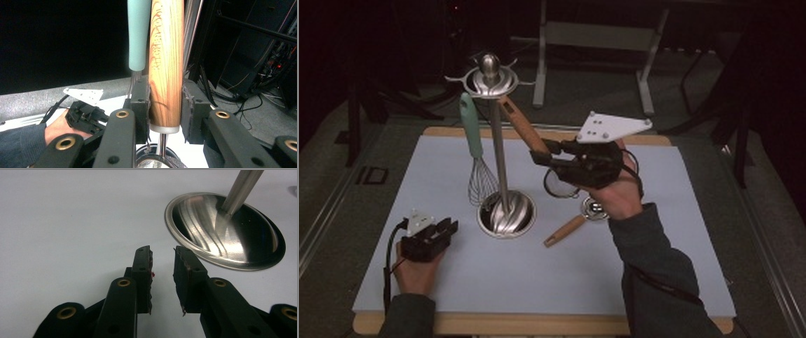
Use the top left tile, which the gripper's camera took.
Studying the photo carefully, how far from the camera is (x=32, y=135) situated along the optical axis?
340 mm

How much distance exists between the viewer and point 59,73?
1245mm

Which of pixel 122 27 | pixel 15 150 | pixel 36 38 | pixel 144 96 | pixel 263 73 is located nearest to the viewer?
pixel 144 96

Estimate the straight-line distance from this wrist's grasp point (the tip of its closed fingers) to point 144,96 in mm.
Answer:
33

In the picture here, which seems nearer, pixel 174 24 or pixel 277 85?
pixel 174 24

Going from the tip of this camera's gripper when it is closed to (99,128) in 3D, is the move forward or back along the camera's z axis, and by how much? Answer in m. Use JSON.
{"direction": "forward", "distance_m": 0.247}

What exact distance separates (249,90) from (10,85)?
82.35 inches

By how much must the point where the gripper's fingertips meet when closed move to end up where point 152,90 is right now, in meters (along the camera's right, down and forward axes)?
(-0.006, -0.002, -0.014)

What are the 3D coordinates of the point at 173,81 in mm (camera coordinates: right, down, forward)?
(16, -1, 95)

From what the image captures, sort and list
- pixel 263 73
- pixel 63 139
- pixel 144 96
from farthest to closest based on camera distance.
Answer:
pixel 263 73, pixel 144 96, pixel 63 139

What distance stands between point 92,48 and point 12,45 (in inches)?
19.66

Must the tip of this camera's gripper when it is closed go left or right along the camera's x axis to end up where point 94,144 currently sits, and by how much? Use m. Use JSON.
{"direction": "left", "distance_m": 0.032}

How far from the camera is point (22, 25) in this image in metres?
0.93

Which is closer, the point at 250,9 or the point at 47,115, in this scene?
the point at 47,115

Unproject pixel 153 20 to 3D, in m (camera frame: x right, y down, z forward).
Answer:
(0.004, -0.042, 0.102)

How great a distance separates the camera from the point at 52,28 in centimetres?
102.6

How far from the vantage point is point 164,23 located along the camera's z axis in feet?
0.31

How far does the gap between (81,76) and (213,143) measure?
1.43m

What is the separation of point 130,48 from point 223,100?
166.0 centimetres

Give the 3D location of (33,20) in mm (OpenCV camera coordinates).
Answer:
(-714, -395, 944)

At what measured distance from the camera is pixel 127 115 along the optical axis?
72 mm

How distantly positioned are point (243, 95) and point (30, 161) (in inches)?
67.70

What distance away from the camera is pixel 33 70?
1.13 metres

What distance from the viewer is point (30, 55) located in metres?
1.06

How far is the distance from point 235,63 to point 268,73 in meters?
0.43

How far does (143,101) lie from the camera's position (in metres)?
0.08
